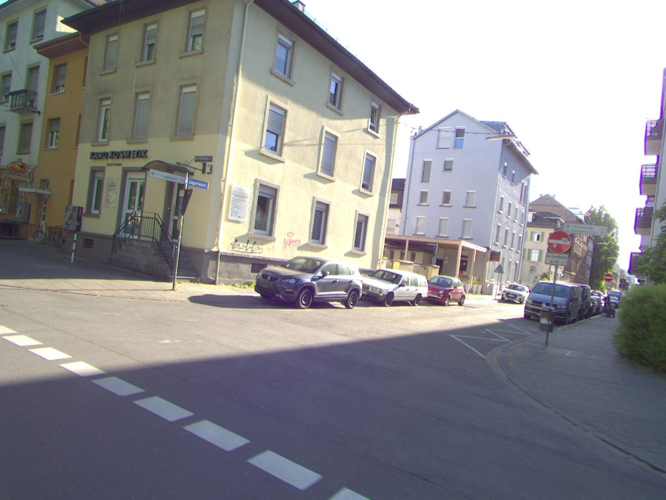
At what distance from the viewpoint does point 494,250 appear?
37276 millimetres

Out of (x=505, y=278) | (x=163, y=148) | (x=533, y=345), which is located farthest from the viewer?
(x=505, y=278)

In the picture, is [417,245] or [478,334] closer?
[478,334]

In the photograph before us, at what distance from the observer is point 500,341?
11.6 metres

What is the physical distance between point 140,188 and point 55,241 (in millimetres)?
7482

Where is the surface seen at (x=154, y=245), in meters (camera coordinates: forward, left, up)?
(13.53, 5.84, 0.15)

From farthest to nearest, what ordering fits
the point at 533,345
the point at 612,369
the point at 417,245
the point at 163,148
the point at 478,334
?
1. the point at 417,245
2. the point at 163,148
3. the point at 478,334
4. the point at 533,345
5. the point at 612,369

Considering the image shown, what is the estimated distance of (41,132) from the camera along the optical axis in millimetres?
22549

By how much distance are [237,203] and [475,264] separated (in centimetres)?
2880

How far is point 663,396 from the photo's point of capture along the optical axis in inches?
259

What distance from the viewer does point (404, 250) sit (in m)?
38.6

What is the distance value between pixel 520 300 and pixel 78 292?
105ft

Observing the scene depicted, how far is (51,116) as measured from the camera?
22.1 metres

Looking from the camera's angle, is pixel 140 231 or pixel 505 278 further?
pixel 505 278

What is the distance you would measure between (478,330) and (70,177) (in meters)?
20.0

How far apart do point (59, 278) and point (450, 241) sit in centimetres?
3395

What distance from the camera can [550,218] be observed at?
65.5 meters

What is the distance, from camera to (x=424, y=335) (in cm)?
1051

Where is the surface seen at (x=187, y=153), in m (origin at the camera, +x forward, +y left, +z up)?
(14.74, 5.16, 3.30)

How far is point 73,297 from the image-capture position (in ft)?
30.5

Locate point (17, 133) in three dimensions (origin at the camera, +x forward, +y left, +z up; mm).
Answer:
(24252, 18273, 6448)

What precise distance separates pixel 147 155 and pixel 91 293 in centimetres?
743
